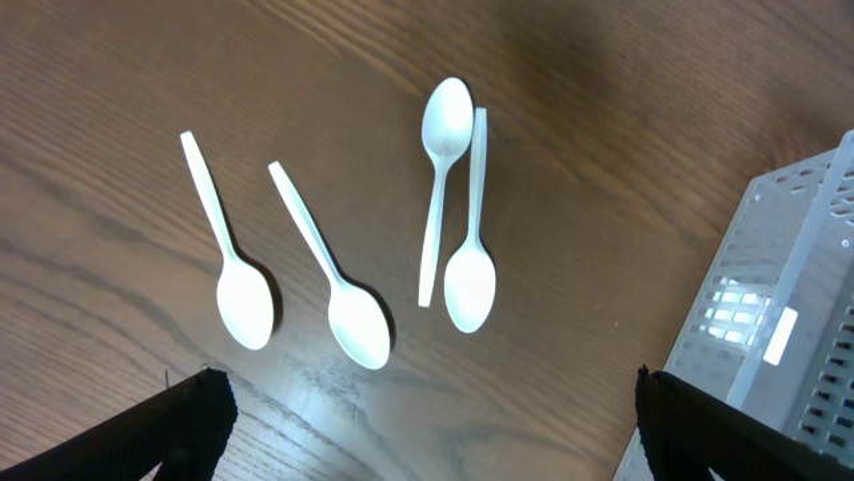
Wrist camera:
### Along the gripper's pointing direction, how far is the fingertip plane from the white perforated plastic basket at (x=763, y=348)?
A. 0.23 m B. 0.06 m C. 0.12 m
C. 0.12 m

### Looking at the image, how far left or right of the fingertips is the white perforated plastic basket at (x=763, y=348)?
A. 0.19 m to the right B. 0.19 m to the left
A. 0.19 m to the right

### Operator question: is the slim white plastic spoon at (x=449, y=112) on the right of the gripper?
A. No B. Yes
B. Yes

### Gripper vs the slim white plastic spoon at (x=449, y=112) in the camera picture: move up or move down to point straight at it?
A. down B. up
B. up

